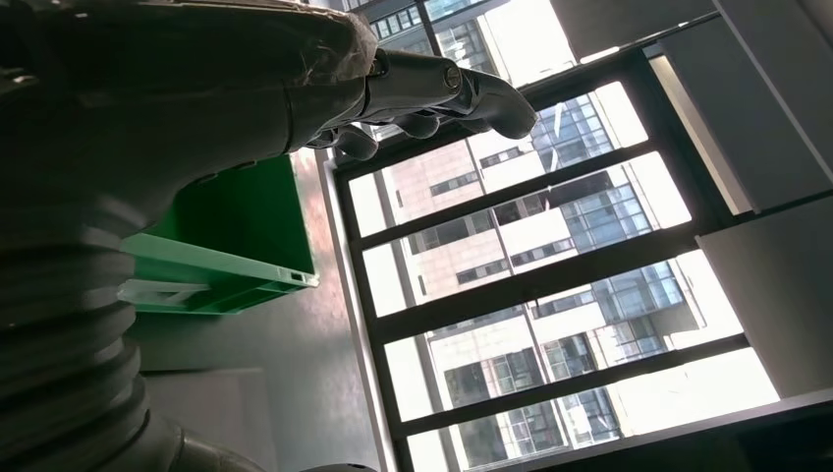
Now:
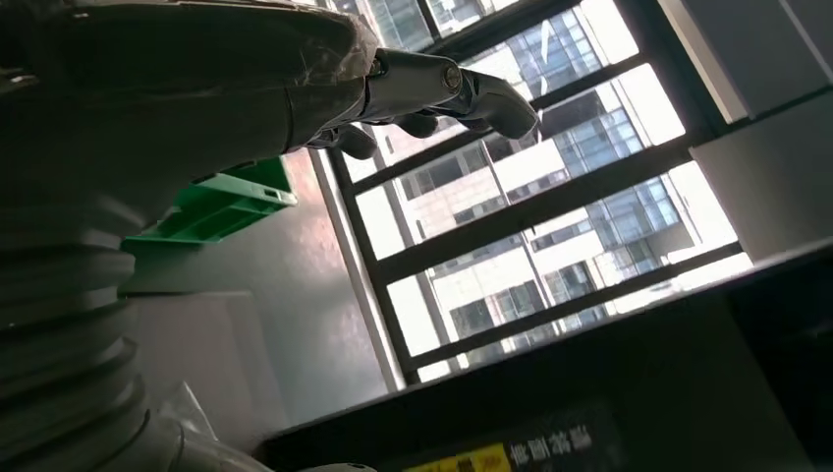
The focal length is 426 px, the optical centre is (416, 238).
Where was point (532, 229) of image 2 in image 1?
[536, 301]
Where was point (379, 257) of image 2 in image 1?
[379, 314]
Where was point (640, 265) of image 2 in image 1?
[643, 342]
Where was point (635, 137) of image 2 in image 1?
[641, 213]
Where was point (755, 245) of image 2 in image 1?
[762, 341]
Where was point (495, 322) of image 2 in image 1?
[490, 389]
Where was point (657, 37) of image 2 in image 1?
[666, 127]
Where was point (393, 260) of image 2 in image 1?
[393, 318]
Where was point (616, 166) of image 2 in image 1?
[622, 246]
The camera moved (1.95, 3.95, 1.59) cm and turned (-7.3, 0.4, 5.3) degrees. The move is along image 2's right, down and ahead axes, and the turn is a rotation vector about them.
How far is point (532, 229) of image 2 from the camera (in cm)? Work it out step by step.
Match in image 1: (536, 301)
Lens distortion: small
Corrected for the turn = (536, 301) rotated by (7.3, -0.4, -5.3) degrees = (534, 235)
Parallax in y = 235 - 229 = 6 px, too small to triangulate
Depth ≈ 258.8 cm
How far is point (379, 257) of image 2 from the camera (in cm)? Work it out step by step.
Match in image 1: (379, 314)
Lens distortion: small
Corrected for the turn = (379, 314) rotated by (7.3, -0.4, -5.3) degrees = (381, 262)
Parallax in y = 262 - 257 = 5 px, too small to triangulate
Depth ≈ 274.7 cm
